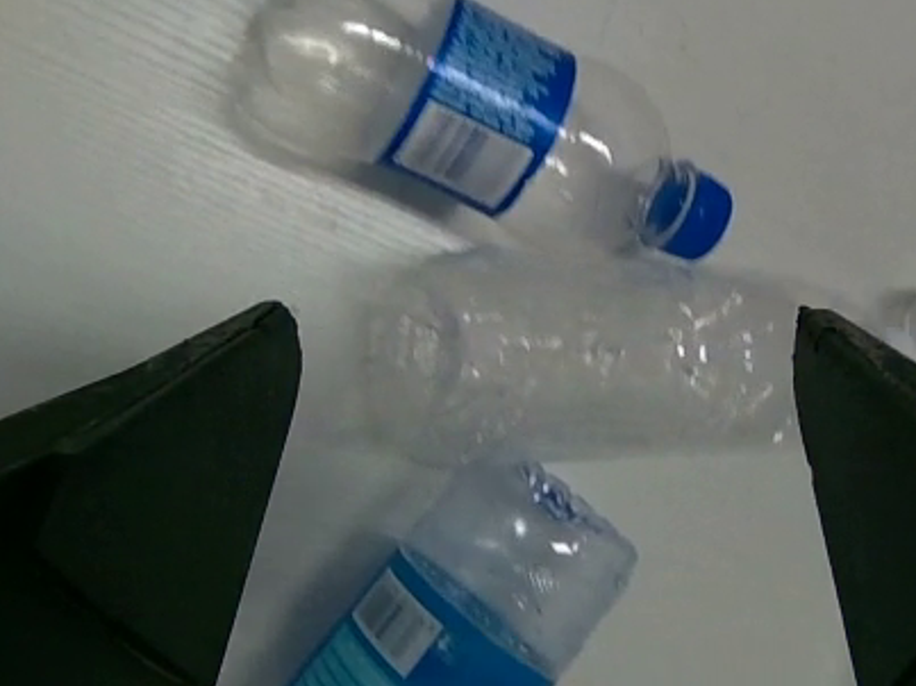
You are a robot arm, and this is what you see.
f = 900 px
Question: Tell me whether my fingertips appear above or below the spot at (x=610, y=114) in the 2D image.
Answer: Below

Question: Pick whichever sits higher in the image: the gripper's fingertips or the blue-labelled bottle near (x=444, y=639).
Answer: The gripper's fingertips

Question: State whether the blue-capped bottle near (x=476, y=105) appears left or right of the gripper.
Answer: Left

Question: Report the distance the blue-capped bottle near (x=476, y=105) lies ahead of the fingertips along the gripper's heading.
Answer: 9.9 cm

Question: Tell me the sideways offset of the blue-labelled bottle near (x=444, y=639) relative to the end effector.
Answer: 3.0 cm to the left

